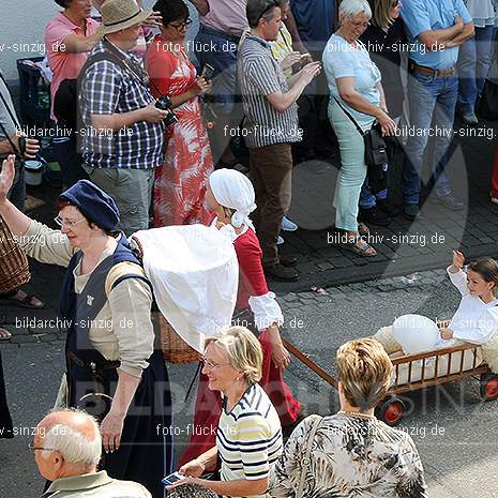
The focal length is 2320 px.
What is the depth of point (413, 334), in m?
15.031
